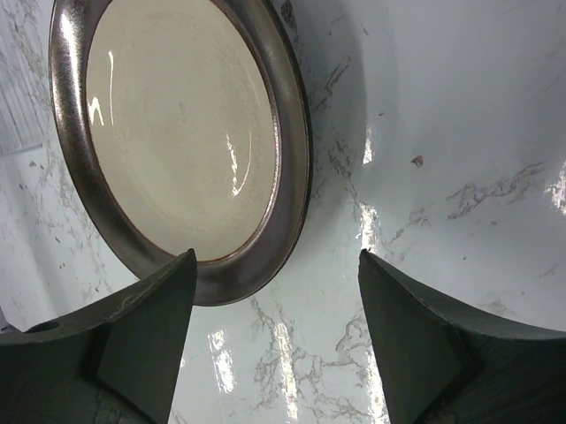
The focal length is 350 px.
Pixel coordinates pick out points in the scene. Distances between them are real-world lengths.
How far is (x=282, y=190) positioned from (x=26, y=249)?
0.482 metres

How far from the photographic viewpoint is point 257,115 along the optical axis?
18.3 cm

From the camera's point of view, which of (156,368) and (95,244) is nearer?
(156,368)

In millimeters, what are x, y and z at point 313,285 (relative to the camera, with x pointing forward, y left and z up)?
(213, -20, -45)

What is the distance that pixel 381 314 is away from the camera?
0.115m

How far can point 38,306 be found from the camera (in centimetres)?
52.9

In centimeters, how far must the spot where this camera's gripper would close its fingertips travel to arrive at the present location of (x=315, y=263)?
6.3

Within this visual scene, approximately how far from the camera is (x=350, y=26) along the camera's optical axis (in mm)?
156

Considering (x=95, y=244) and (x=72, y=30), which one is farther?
(x=95, y=244)

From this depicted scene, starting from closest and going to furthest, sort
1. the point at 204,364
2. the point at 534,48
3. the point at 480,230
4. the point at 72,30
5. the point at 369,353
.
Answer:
the point at 534,48, the point at 480,230, the point at 369,353, the point at 72,30, the point at 204,364

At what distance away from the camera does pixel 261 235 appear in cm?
19.3

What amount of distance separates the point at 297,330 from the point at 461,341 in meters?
0.178

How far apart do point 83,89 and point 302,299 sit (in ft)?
0.707

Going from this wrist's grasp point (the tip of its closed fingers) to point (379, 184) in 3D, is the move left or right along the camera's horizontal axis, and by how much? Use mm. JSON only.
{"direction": "right", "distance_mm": 50}

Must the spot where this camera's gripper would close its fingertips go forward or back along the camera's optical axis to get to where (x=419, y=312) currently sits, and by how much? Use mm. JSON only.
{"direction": "back", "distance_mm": 65}

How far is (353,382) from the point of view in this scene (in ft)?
0.718

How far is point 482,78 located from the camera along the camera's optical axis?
0.135 meters

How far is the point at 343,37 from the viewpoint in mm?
159

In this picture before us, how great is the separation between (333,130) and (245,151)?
5.1cm

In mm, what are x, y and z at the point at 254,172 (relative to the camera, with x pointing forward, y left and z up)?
(193, 15, 22)

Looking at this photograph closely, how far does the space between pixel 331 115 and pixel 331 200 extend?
45 mm

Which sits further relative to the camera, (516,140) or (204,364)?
(204,364)

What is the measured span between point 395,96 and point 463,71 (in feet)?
0.092

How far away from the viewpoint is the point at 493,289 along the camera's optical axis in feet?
0.510

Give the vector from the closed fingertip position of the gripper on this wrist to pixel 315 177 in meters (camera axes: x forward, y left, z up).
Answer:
(0.041, -0.020, 0.040)

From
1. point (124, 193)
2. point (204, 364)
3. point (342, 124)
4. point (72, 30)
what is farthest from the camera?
point (204, 364)

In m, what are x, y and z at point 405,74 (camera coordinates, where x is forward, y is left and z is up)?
(0.149, -0.054, 0.060)
